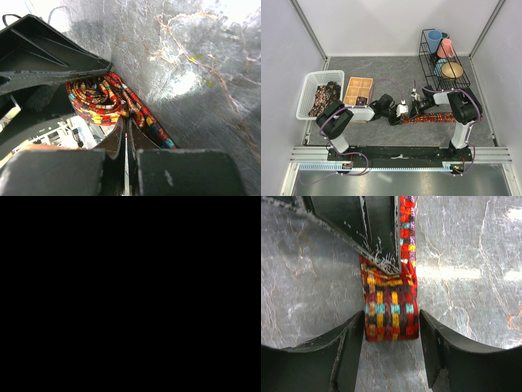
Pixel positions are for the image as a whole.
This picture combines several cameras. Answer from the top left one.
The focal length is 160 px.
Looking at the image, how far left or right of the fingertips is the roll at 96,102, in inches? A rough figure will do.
Left: 1 inch.
